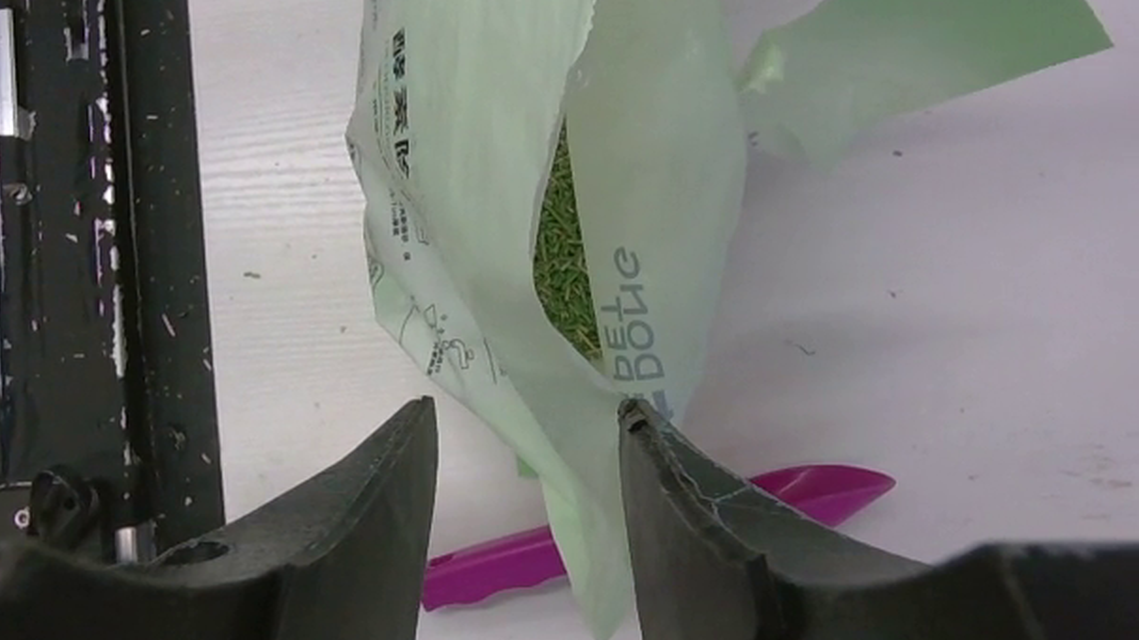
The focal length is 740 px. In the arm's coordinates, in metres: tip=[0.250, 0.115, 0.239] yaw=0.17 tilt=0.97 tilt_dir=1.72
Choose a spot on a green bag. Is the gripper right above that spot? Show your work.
Green bag: pixel (533, 8)
Where the gripper would land: (511, 402)
Gap right in the image ~ 0.000 m
Gap up in the image ~ 0.076 m
Image right, in the arm's axes = (cos(yaw), sin(yaw)) = (cos(0.17), sin(0.17)) = (0.986, 0.169)
Image up, in the arm's axes = (-sin(yaw), cos(yaw)) = (-0.169, 0.986)
Move = gap right * image right + gap up * image up = 0.000 * (0.986, 0.169) + 0.076 * (-0.169, 0.986) = (-0.013, 0.075) m
Target = tip + move = (0.250, 0.115) + (-0.013, 0.075) = (0.237, 0.190) m
Distance to move = sqrt((-0.013)**2 + 0.075**2) = 0.076 m
Lined up (within 0.02 m)? 0.076 >= 0.02, so no
